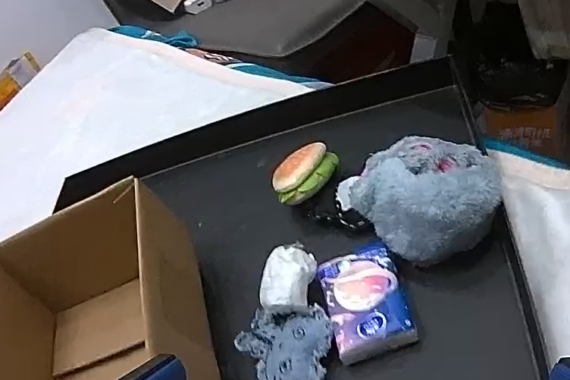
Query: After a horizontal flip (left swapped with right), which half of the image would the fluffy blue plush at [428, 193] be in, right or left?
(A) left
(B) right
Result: (A)
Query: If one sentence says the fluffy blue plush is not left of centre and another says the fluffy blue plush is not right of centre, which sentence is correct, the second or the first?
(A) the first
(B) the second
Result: (A)
